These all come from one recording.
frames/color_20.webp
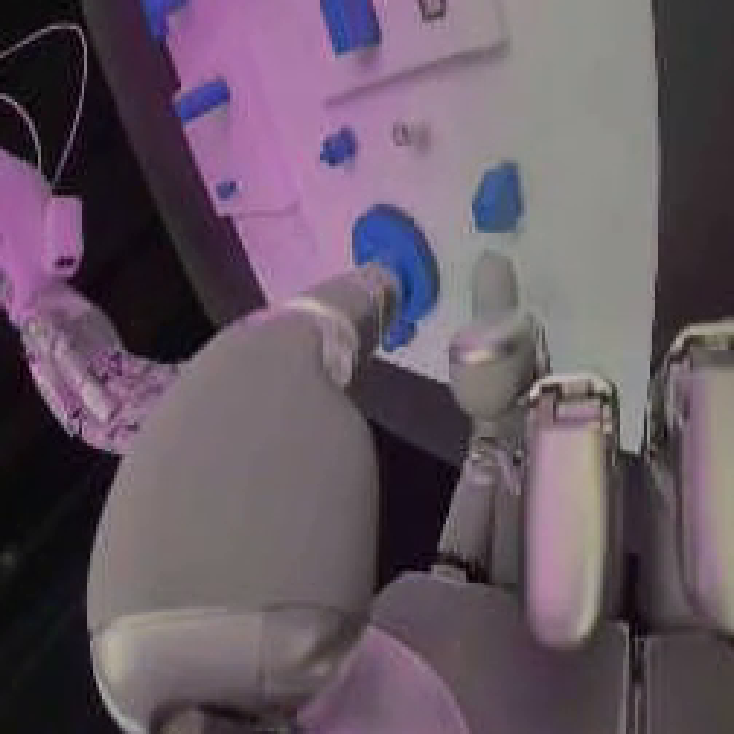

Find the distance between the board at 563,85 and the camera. roughly 11.4 centimeters
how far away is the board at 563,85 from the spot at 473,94 roughly 3.9 centimeters
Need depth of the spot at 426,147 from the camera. roughly 17.4 centimeters
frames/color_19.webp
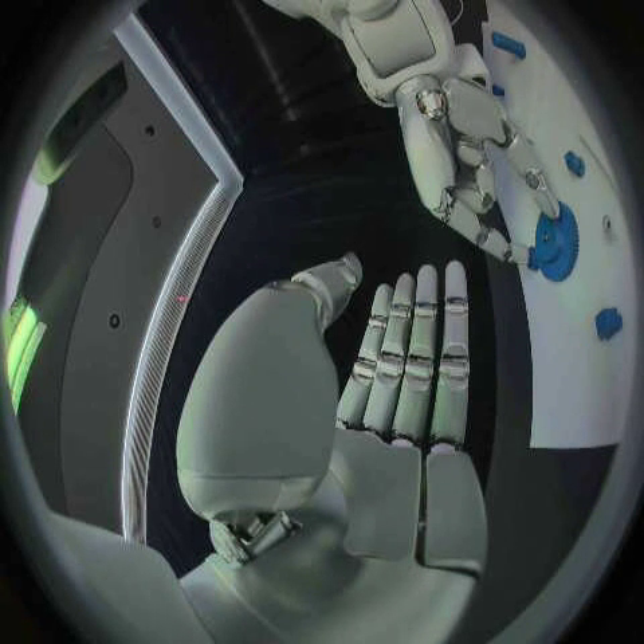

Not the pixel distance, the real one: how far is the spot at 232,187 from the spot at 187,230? roughly 60.4 centimeters
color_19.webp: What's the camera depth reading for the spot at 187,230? roughly 100.3 centimeters
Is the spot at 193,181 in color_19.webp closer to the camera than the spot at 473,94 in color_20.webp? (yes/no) no
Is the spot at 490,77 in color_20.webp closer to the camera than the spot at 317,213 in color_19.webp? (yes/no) yes
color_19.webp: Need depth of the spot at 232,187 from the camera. roughly 136.0 centimeters
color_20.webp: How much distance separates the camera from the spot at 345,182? roughly 23.2 centimeters
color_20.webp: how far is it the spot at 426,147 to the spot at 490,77 roughly 4.7 centimeters
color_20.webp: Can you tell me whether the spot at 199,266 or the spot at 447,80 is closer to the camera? the spot at 447,80
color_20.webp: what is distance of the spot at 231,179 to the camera roughly 31.5 centimeters
